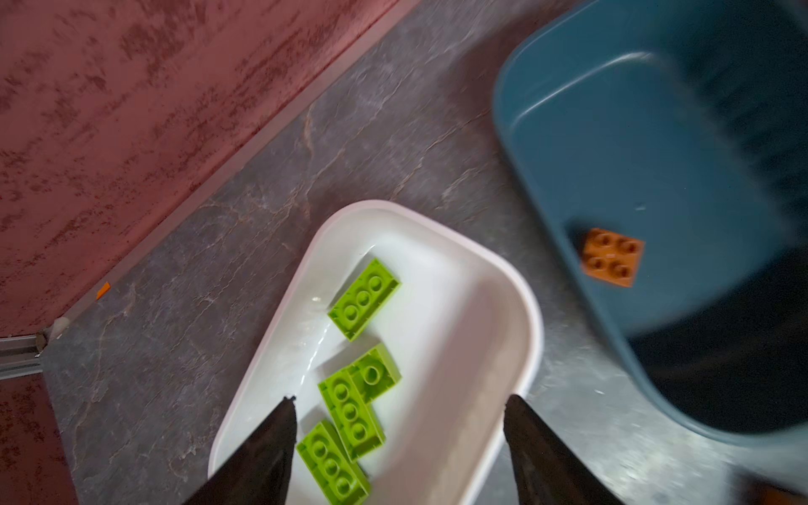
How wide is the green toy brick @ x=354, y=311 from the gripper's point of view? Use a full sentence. The estimated width of the green toy brick @ x=354, y=311 is 1.3 inches.
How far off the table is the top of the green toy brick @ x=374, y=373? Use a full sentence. Measured up from the table, the highest point of the green toy brick @ x=374, y=373 is at 1.0 inches.
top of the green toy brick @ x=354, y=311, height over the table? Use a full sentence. Measured up from the table, the highest point of the green toy brick @ x=354, y=311 is at 0.7 inches.
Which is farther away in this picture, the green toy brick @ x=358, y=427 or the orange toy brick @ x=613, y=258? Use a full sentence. As for the green toy brick @ x=358, y=427 and the orange toy brick @ x=613, y=258, the farther away is the green toy brick.
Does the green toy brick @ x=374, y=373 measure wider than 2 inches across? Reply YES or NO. NO
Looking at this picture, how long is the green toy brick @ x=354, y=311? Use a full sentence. End to end, the green toy brick @ x=354, y=311 spans about 2.5 inches.
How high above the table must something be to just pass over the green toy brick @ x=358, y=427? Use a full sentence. Measured up from the table, the highest point of the green toy brick @ x=358, y=427 is at 0.7 inches.
